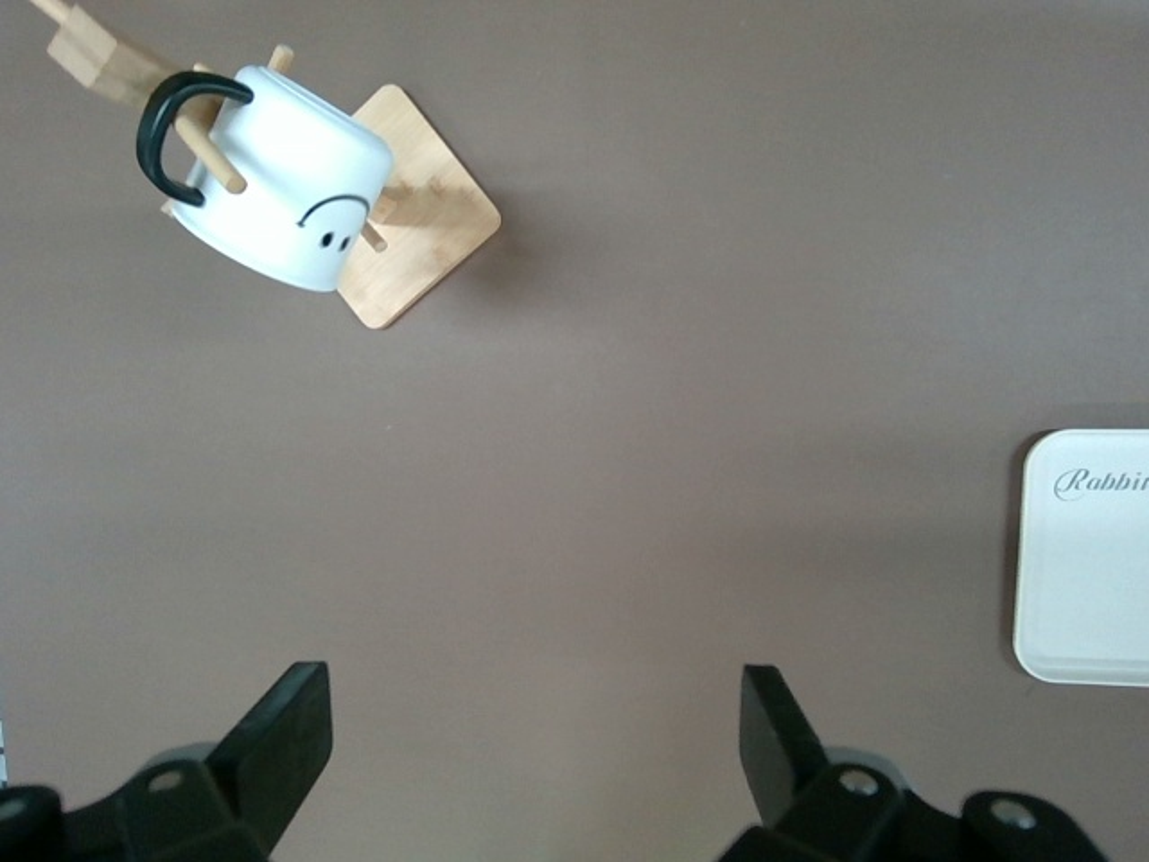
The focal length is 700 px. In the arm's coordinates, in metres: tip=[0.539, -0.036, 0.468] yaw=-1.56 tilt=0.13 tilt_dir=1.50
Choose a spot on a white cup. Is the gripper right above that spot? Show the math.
White cup: at (313, 169)
Where the gripper would land: (635, 465)
Offset right in the picture ≈ -0.147 m
Offset up in the picture ≈ 0.185 m
Picture right, in the arm's axes = (cos(yaw), sin(yaw)) = (cos(-1.56), sin(-1.56)) = (0.011, -1.000)
Picture up, in the arm's axes = (-sin(yaw), cos(yaw)) = (1.000, 0.011)
Move = offset right · picture right + offset up · picture up = -0.147 · (0.011, -1.000) + 0.185 · (1.000, 0.011) = (0.183, 0.149) m
Target = tip + move = (0.539, -0.036) + (0.183, 0.149) = (0.722, 0.113) m
Length of the move = √(0.183² + 0.149²) = 0.236 m
Lined up (within 0.02 m)? 0.236 ≥ 0.02, so no
